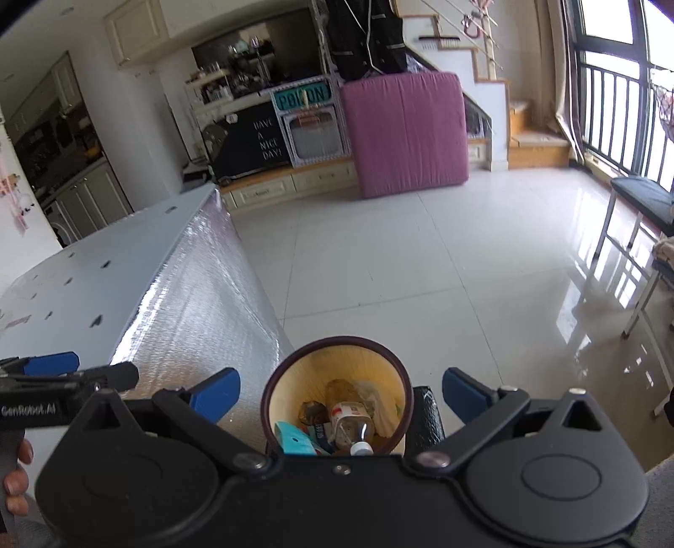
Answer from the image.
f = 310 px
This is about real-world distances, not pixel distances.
Q1. Distance between the spot at pixel (138, 124) and the spot at pixel (268, 237) please
A1. 1.39m.

Q2. Where along the depth axis is the spot at pixel (138, 124), counting from the camera?
A2. 1.71m.

Q3. Between the spot at pixel (142, 390) and the spot at pixel (534, 336), how far is it?
A3. 1.21m.

